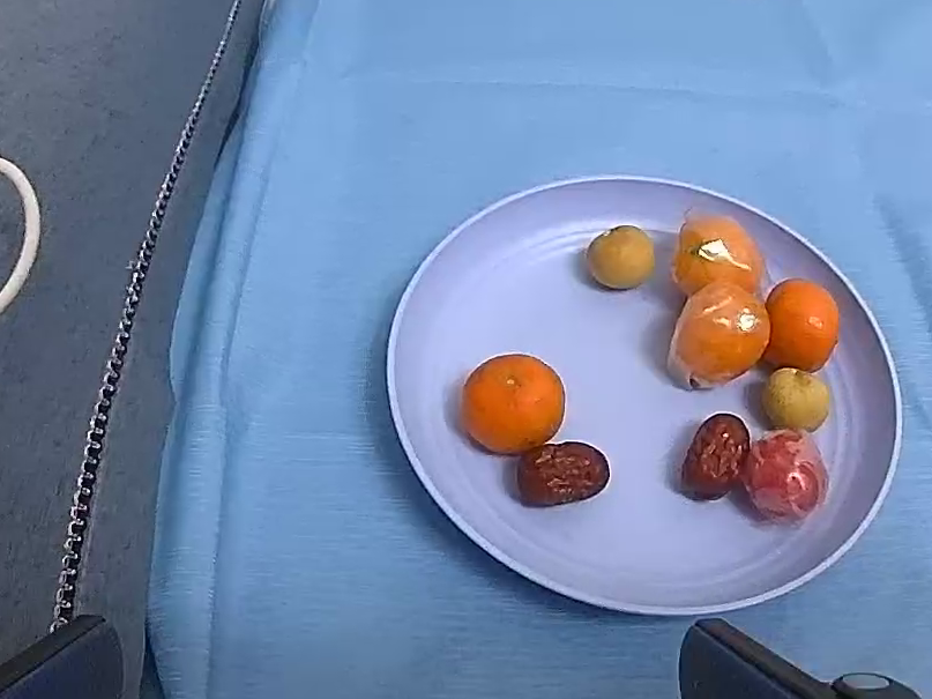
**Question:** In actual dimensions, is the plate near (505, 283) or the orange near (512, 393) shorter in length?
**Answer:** orange

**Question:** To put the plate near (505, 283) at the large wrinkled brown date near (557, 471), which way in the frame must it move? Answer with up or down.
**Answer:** down

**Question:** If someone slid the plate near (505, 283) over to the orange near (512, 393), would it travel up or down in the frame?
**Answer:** down

